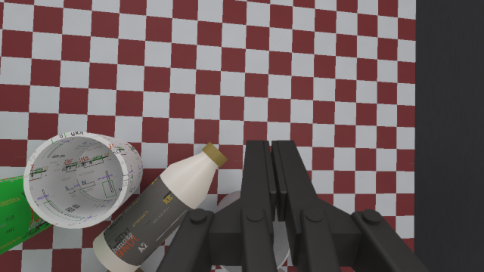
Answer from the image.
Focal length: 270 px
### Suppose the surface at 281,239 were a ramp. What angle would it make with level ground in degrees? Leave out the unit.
86

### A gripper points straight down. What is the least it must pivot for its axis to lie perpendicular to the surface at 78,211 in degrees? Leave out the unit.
88

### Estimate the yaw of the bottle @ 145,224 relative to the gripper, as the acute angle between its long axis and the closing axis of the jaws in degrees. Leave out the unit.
45

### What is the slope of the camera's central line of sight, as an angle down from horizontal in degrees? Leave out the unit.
81

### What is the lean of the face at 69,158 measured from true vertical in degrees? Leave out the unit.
3

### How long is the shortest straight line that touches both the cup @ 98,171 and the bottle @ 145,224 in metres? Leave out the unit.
0.006

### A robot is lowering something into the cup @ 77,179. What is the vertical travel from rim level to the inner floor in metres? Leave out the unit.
0.084

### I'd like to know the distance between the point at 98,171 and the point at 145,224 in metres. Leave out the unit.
0.097

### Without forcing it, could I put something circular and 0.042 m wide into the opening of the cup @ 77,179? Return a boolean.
true

